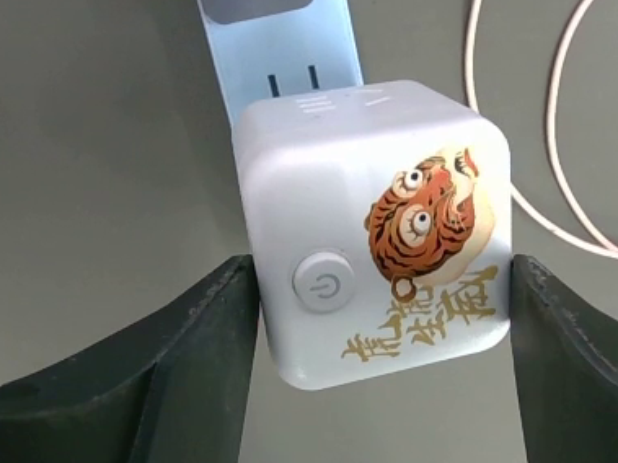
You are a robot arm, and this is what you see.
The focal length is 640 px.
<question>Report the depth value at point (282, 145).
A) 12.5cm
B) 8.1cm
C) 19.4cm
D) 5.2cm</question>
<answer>A) 12.5cm</answer>
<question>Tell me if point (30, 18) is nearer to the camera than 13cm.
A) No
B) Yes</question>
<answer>A) No</answer>
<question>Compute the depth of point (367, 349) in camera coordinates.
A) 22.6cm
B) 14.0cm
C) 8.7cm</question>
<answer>B) 14.0cm</answer>
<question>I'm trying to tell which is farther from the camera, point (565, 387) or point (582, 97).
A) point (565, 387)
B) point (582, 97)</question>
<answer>B) point (582, 97)</answer>
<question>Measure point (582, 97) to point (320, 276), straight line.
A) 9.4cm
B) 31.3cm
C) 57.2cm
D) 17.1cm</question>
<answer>D) 17.1cm</answer>
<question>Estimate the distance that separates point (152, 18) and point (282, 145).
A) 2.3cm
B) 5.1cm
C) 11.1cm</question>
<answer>C) 11.1cm</answer>
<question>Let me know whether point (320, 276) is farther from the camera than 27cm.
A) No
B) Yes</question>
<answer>A) No</answer>
